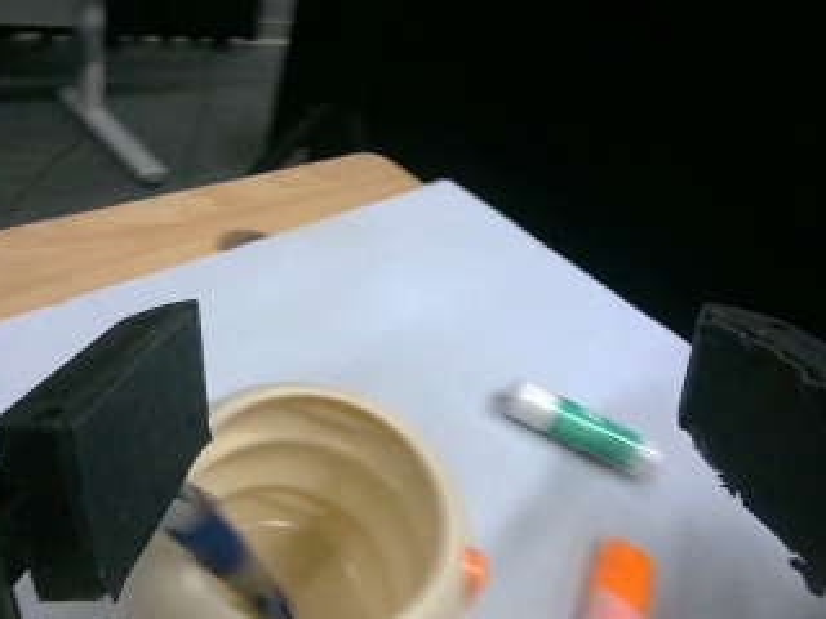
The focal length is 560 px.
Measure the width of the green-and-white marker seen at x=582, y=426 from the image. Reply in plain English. Side to side, the width of the green-and-white marker seen at x=582, y=426 is about 26mm.
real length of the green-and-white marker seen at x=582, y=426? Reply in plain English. In the real world, the longest dimension of the green-and-white marker seen at x=582, y=426 is about 98mm.
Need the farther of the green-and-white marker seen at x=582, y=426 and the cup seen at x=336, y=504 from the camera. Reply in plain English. Of the pair the green-and-white marker seen at x=582, y=426 and the cup seen at x=336, y=504, the one farther out is the green-and-white marker.
